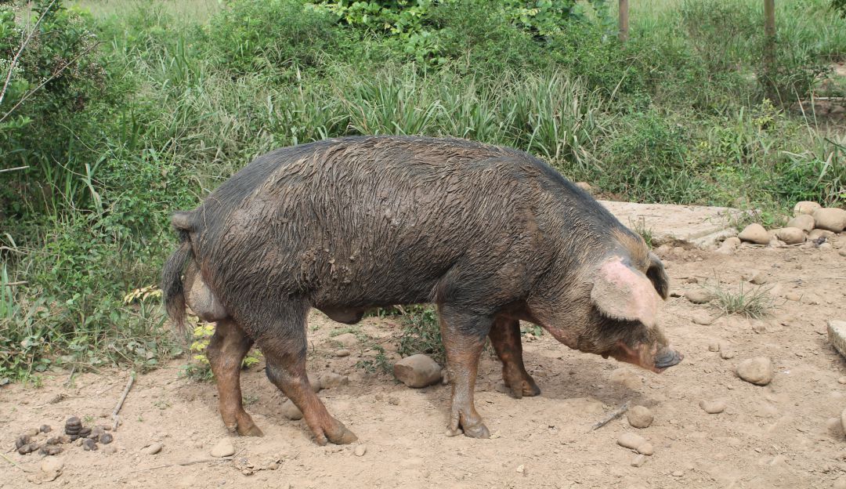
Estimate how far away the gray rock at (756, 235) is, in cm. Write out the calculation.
Edge pixels: (738, 233), (770, 241)
Real size ≈ 26.7 cm
Size in pixels = sqrt((770 - 738)^2 + (241 - 233)^2) = 33 px
Focal length ≈ 820 px
Distance = focal length * real size / size in pixels = 820 * 26.7 / 33 = 663.5 cm
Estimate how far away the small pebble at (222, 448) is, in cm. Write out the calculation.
Edge pixels: (210, 451), (235, 451)
Real size ≈ 12.5 cm
Size in pixels = 235 - 210 = 25 px
Distance = focal length * real size / size in pixels = 820 * 12.5 / 25 = 410.0 cm
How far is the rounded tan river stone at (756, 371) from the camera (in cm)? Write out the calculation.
Edge pixels: (735, 371), (773, 371)
Real size ≈ 21.5 cm
Size in pixels = 773 - 735 = 38 px
Distance = focal length * real size / size in pixels = 820 * 21.5 / 38 = 463.9 cm
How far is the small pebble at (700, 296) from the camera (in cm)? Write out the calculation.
Edge pixels: (684, 296), (713, 296)
Real size ≈ 20.1 cm
Size in pixels = 713 - 684 = 29 px
Distance = focal length * real size / size in pixels = 820 * 20.1 / 29 = 568.3 cm
